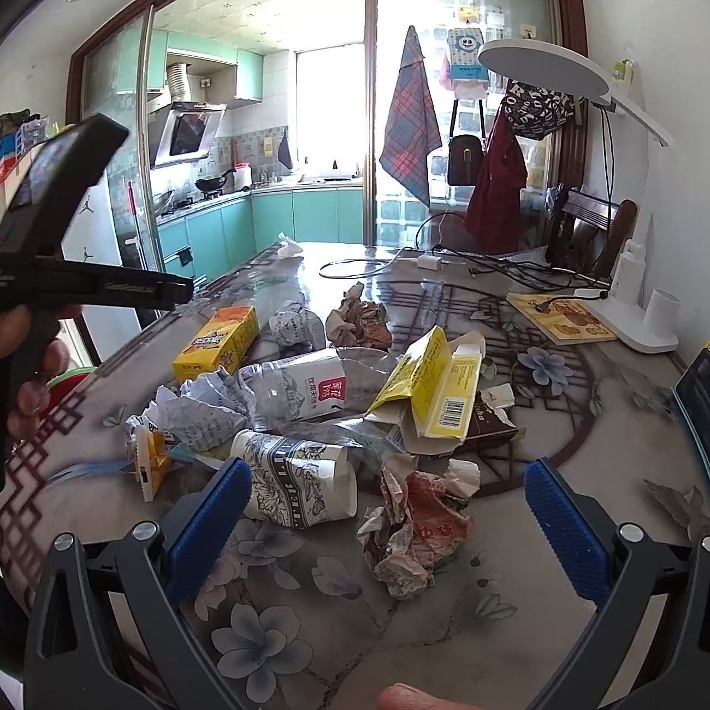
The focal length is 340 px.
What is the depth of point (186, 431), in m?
0.218
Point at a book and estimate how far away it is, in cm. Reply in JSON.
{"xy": [561, 317], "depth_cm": 47.8}
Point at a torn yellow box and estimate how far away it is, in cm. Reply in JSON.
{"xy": [436, 388], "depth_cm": 26.1}
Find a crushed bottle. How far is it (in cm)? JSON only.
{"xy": [306, 388], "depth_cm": 26.8}
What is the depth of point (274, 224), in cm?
270.3
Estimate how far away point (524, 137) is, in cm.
87.1
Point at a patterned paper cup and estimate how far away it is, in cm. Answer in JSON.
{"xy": [300, 481], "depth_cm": 20.1}
